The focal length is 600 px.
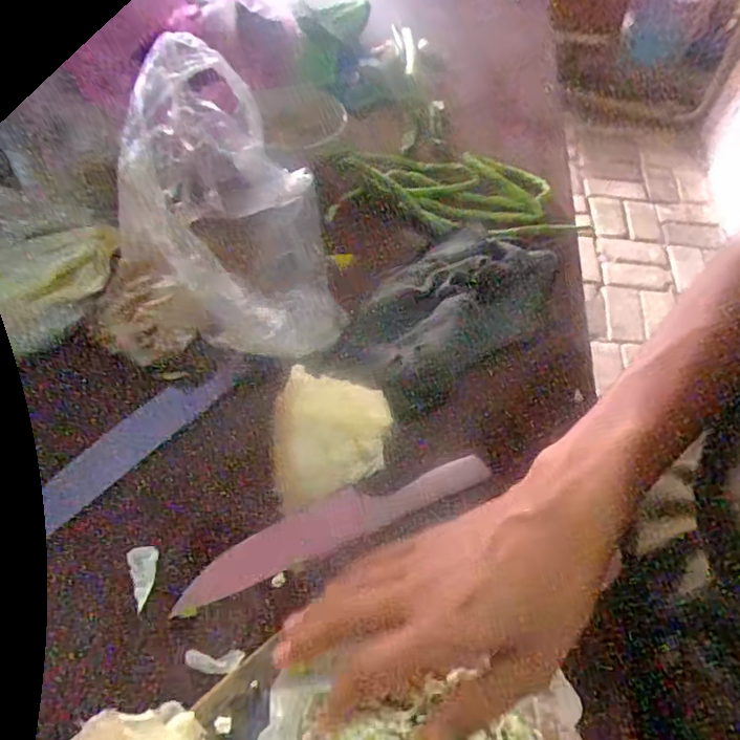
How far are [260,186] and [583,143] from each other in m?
1.888

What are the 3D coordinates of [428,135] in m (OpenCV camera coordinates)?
(0.069, -0.278, 0.716)

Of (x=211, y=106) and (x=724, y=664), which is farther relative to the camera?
(x=211, y=106)

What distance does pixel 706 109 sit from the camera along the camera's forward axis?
2.076 m

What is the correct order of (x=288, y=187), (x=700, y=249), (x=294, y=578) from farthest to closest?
(x=700, y=249) → (x=288, y=187) → (x=294, y=578)

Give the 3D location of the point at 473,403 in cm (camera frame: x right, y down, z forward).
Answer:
(8.1, 2.6, 47.5)

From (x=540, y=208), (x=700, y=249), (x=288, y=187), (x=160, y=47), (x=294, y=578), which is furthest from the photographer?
(x=700, y=249)

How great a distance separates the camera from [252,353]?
45.2 centimetres

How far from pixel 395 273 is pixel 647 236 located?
1.684 m

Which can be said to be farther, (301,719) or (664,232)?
(664,232)

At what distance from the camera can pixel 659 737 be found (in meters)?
0.316

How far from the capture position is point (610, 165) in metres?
2.154

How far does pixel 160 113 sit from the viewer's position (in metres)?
0.462

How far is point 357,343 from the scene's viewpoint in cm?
48.9

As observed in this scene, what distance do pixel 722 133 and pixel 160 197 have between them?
2.240 m

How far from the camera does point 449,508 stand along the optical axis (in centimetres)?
41.6

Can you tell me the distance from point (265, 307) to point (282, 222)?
0.090 meters

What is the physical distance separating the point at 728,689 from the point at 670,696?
0.029 m

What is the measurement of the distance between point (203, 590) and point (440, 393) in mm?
219

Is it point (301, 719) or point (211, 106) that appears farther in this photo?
point (211, 106)

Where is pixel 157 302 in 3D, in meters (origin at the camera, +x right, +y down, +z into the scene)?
(-0.165, -0.053, 0.469)

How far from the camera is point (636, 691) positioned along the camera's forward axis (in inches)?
12.95

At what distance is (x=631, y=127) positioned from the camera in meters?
2.076
